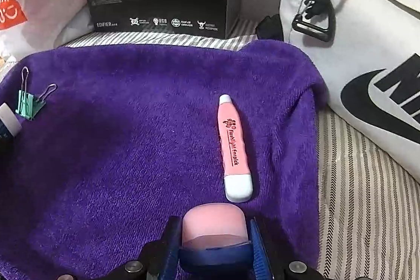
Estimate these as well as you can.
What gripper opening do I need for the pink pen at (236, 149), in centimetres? Roughly 1.6 cm.
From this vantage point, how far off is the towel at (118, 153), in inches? Roughly 6.2 in.
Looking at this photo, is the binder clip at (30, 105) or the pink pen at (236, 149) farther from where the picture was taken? The binder clip.
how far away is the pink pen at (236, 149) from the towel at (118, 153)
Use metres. Roughly 0.086 m.
